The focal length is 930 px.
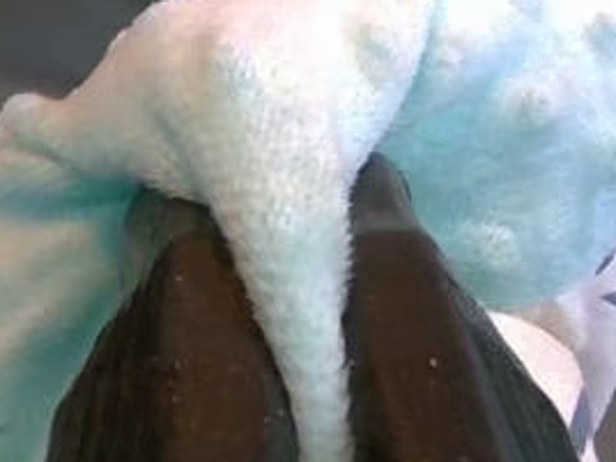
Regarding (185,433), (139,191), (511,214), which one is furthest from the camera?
(511,214)

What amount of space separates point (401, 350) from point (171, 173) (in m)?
0.028

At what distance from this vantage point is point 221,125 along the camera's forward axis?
0.248 feet

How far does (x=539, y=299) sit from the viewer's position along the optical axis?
0.429ft

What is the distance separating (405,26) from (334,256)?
37 mm

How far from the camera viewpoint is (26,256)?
0.335 ft

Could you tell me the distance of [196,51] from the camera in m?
0.083

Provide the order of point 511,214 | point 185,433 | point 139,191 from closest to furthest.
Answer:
point 185,433, point 139,191, point 511,214

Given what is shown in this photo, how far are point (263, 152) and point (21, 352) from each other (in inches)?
1.63

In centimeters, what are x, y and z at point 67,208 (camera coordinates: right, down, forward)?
(-2.7, -0.3, 10.3)

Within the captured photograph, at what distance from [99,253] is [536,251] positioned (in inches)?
2.30

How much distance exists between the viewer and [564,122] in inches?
4.70

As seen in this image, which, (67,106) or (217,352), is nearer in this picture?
(217,352)

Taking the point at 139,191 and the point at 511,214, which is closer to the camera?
the point at 139,191

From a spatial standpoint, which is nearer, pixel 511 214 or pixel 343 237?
pixel 343 237

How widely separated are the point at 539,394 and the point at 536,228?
0.194ft

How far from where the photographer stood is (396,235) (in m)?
0.076

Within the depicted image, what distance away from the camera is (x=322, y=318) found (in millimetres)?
68

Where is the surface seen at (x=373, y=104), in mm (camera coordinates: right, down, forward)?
(6, -12, 90)

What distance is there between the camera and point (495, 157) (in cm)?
11.8

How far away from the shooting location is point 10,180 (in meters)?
0.106

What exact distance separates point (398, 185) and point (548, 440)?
29 mm

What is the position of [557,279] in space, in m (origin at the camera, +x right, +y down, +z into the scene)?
(0.033, 0.006, 0.131)
